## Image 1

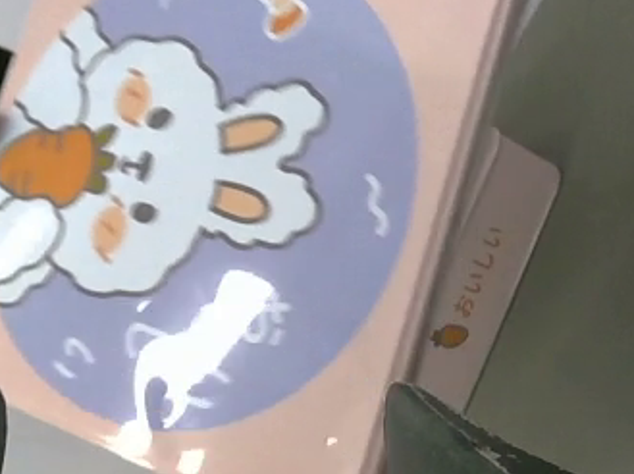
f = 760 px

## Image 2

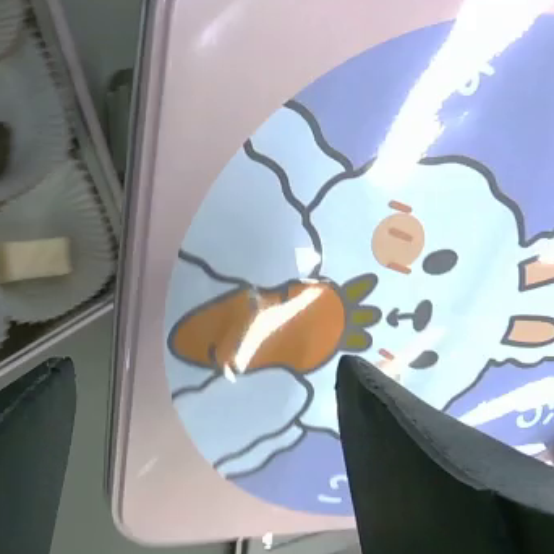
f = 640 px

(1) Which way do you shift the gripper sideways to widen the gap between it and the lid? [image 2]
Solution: left
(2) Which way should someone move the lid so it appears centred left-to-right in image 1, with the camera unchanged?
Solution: right
